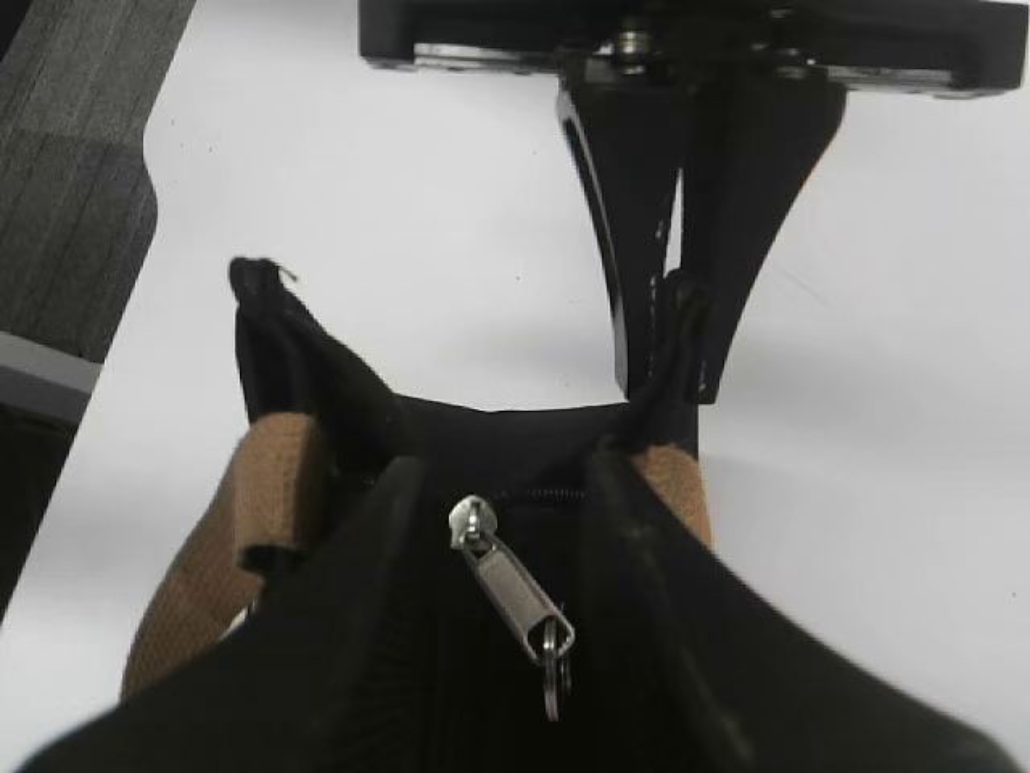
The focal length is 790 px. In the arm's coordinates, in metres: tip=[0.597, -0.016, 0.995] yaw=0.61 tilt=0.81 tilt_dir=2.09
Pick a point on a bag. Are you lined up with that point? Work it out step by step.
Bag: at (391, 532)
Where the gripper would land if lowered straight down: (455, 619)
Gap right in the image ≈ -0.017 m
Gap up in the image ≈ -0.005 m, after correcting for the viewing angle (in raw pixels, the point is above the landing spot)
Image right, in the arm's axes = (cos(yaw), sin(yaw)) = (cos(0.61), sin(0.61)) = (0.820, 0.573)
Image up, in the arm's axes = (-sin(yaw), cos(yaw)) = (-0.573, 0.820)
Move = gap right * image right + gap up * image up = -0.017 * (0.820, 0.573) + (-0.005) * (-0.573, 0.820) = (-0.011, -0.014) m
Goal = tip + move = (0.597, -0.016) + (-0.011, -0.014) = (0.586, -0.030) m
Distance to move = sqrt((-0.011)^2 + (-0.014)^2) = 0.018 m
Lined up (within 0.02 m)? 0.018 < 0.02, so yes
